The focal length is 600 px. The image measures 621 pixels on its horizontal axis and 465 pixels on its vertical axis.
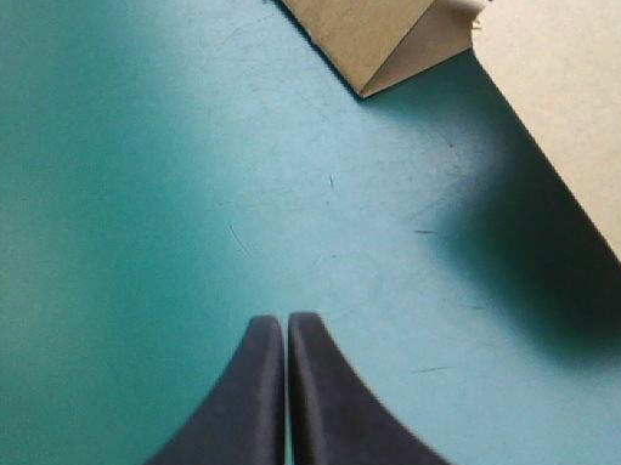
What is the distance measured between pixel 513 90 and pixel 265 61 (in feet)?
0.54

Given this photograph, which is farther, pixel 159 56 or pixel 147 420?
pixel 159 56

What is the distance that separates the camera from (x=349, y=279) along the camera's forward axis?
27.1 cm

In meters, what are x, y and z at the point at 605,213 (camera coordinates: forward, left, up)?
(0.206, -0.097, 0.007)

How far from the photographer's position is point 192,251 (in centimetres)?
28.1

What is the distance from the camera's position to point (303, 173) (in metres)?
0.30

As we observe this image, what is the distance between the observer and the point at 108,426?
0.801ft

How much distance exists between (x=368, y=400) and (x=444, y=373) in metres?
0.17

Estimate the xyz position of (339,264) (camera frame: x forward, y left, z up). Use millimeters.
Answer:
(275, -13, -14)

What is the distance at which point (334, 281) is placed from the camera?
27.1 cm

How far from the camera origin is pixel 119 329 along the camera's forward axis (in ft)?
0.86

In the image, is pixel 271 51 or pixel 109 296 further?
pixel 271 51

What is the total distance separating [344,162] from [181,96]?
0.10 metres

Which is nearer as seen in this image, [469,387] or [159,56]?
[469,387]

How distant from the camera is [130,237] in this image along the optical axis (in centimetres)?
28.6

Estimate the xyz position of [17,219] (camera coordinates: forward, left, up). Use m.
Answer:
(0.294, 0.146, 0.007)

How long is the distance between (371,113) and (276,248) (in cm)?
9.3

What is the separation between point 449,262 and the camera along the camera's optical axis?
273 millimetres

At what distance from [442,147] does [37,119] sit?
22.0cm

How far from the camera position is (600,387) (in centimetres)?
24.5

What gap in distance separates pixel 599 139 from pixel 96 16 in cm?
29.9
